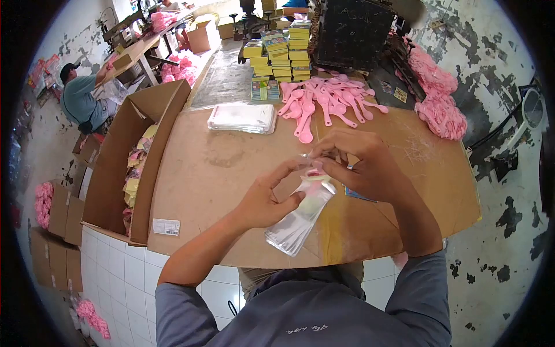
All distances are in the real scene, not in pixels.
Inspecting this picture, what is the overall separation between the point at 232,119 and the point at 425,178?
59.9 cm

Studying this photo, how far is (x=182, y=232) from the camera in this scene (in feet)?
1.188

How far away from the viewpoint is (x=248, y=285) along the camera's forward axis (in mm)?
501

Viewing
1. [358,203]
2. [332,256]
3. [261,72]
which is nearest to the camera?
[332,256]

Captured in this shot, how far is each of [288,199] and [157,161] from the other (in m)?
0.414

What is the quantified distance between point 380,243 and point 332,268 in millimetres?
186

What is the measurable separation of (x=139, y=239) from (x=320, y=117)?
0.605m

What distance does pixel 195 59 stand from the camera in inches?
76.93

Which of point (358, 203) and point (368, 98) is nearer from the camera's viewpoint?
point (358, 203)

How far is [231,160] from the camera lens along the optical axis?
440 mm

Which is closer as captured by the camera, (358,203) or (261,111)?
(358,203)

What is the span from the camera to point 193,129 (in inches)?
19.47

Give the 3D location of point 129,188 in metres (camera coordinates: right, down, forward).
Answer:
(-0.637, 0.070, 0.534)

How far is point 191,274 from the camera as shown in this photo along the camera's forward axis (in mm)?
270

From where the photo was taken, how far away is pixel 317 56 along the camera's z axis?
1.501 feet

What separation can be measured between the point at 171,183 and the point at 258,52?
1.533 ft

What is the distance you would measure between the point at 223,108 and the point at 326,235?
43.8cm

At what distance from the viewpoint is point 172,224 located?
14.50 inches

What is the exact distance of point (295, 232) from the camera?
0.369 m

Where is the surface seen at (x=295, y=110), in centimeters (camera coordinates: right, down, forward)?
(3.8, -17.6, 48.7)

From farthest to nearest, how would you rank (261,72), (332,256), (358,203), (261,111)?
(261,72)
(261,111)
(358,203)
(332,256)

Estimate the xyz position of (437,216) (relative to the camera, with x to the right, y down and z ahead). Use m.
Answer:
(0.453, 0.131, 0.360)
